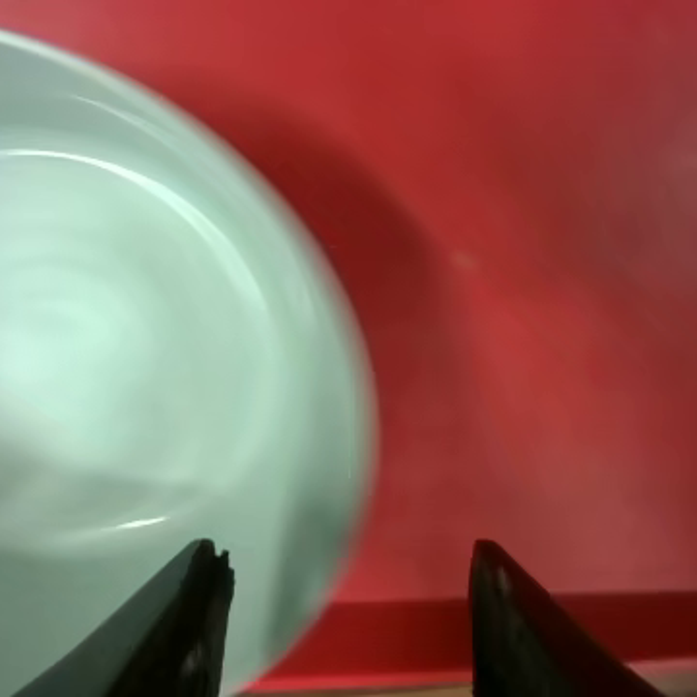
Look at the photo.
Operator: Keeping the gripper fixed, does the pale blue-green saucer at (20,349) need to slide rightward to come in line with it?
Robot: yes
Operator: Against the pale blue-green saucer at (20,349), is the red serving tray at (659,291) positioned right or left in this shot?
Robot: right
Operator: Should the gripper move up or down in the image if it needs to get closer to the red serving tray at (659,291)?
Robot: up
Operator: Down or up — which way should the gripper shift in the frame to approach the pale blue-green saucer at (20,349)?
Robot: up
